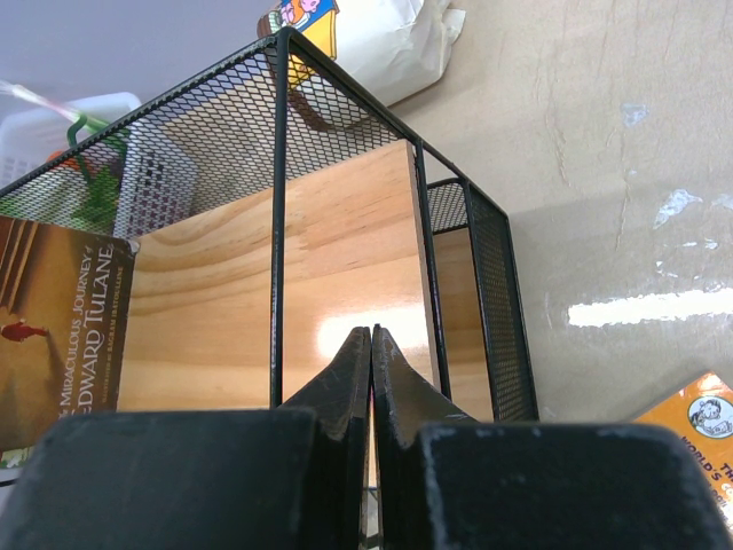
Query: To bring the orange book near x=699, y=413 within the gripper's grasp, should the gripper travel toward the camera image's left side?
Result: no
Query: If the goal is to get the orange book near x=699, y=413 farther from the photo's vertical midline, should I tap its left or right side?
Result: left
